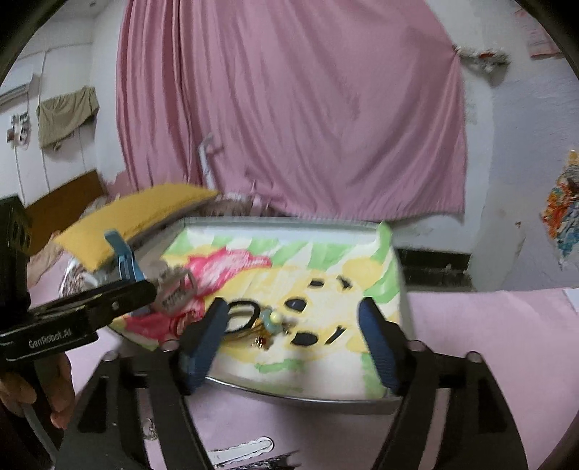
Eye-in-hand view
1. Depth estimate for the spot at (246, 295), please. Give it in cm. Round it.
24 cm
2. Now determine: the spot at (450, 327) or the spot at (351, 94), which is farther from the camera?
The spot at (351, 94)
3. Tell me the distance between the camera and the spot at (470, 335). Give it in cm. Round it.
15 cm
4. Work out whether the spot at (195, 254) or the spot at (346, 267) is the more distant one.
The spot at (195, 254)
5. In this picture, how far from the camera is the spot at (375, 156) in cm? Round it.
104 cm
6. In the actual world, the spot at (195, 254) is how far from the spot at (246, 295) in cm? Round it.
14 cm
7. Measure the straight-line distance from the spot at (375, 156) to the spot at (351, 94). Give it in cm. Round it.
35 cm
